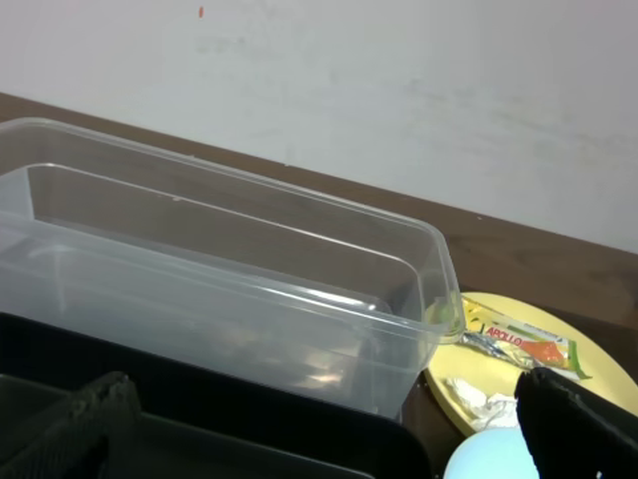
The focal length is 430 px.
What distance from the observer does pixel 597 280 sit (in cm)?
53.9

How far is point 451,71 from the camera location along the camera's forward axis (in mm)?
534

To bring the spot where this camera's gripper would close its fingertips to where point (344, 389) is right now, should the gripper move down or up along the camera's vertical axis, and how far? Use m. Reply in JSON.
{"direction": "down", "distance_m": 0.053}

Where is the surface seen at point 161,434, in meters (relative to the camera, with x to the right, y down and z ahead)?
(-0.090, 0.112, 0.247)

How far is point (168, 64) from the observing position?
0.557m

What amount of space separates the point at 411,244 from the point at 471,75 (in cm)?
32.0

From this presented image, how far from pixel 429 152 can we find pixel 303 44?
8.51 inches

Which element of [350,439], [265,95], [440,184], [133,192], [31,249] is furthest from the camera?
[440,184]

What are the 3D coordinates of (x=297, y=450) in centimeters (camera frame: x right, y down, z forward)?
(-1.3, 12.6, 25.6)

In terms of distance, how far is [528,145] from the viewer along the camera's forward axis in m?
0.573

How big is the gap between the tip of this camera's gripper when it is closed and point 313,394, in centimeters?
17.3

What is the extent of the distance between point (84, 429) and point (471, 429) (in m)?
0.267

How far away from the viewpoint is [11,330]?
0.804ft

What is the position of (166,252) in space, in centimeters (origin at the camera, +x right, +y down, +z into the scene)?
(-13.2, 1.1, 37.7)

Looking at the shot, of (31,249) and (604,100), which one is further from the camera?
(604,100)

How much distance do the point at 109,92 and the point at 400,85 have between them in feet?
1.268

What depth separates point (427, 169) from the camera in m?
0.599

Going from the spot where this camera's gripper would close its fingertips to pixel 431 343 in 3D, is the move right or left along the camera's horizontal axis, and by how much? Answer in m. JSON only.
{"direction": "right", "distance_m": 0.057}

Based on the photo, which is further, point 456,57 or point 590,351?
point 456,57

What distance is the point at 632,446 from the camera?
6.0cm

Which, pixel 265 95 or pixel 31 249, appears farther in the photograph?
pixel 265 95

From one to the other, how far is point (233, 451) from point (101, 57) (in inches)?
20.75

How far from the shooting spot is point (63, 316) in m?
0.255

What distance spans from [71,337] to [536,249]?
54.2 cm

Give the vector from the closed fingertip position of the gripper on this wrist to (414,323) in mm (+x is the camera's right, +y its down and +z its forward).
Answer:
(49, 9, 126)

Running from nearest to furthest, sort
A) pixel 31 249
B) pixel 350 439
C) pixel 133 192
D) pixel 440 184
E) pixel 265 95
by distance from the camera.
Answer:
pixel 31 249 < pixel 350 439 < pixel 133 192 < pixel 265 95 < pixel 440 184

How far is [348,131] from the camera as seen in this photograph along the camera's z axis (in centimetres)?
58.1
